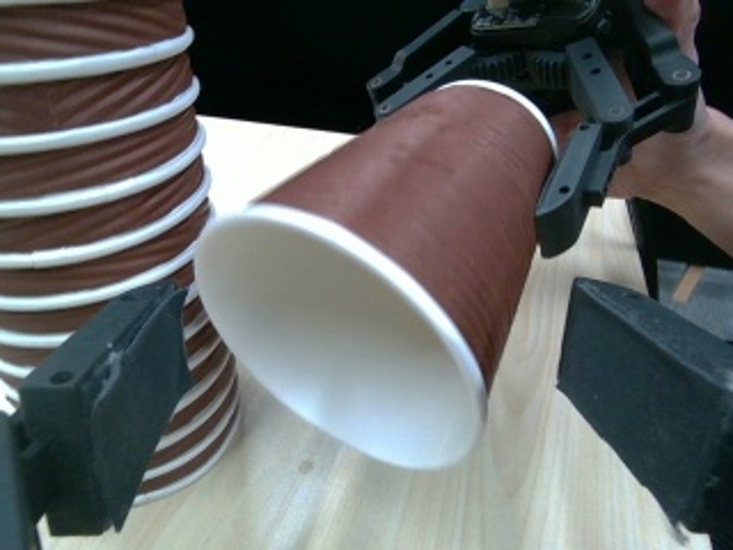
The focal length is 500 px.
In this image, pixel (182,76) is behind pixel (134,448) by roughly 64 millimetres.
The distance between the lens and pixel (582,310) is 89 millimetres.
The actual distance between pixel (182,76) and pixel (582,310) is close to 121 millimetres.
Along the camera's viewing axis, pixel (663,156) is 247 millimetres out.
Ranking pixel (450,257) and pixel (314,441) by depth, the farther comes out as pixel (314,441).
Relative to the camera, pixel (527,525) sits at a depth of 193 millimetres.
